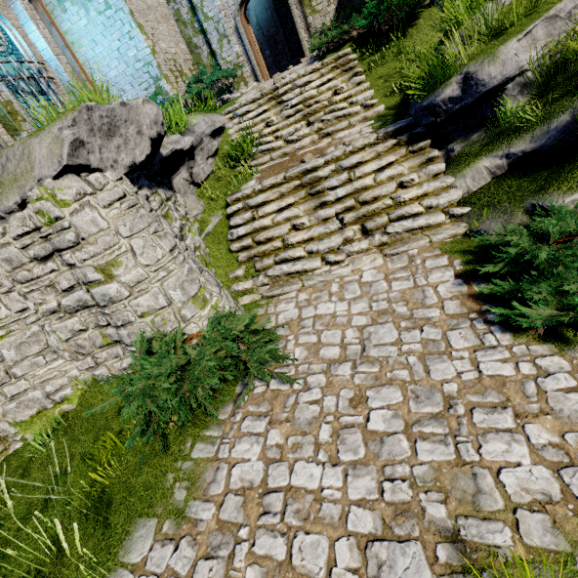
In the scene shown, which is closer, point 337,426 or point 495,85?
point 337,426

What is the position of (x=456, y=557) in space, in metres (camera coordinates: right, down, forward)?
(1.34, 2.14, 2.48)

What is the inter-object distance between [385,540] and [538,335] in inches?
118

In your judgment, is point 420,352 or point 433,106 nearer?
point 420,352

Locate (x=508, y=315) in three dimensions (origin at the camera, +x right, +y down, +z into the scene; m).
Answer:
(2.82, 0.35, 4.00)

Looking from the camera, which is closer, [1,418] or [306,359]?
[306,359]

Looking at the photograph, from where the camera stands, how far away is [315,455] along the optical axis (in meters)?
3.53

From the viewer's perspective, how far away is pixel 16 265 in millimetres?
5085

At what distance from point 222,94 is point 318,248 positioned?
32.7ft

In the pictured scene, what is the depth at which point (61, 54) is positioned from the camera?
1047 cm

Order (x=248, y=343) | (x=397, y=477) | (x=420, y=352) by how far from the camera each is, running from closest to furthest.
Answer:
(x=397, y=477) < (x=420, y=352) < (x=248, y=343)

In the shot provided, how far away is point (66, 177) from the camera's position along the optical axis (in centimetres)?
463

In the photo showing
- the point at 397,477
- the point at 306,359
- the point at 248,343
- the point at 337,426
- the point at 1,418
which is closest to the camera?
the point at 397,477

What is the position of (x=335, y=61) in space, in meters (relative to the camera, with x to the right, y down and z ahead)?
(1.43, -7.01, 9.69)

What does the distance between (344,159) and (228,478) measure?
6604 mm

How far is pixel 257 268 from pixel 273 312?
1251 millimetres

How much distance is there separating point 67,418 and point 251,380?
3.96 m

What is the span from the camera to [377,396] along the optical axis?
12.8ft

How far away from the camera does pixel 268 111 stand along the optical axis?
32.6 ft

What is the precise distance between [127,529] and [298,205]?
620 centimetres

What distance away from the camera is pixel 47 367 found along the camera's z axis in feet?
18.6

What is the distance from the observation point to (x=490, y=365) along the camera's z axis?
3.73 meters

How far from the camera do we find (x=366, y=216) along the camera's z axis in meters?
6.39
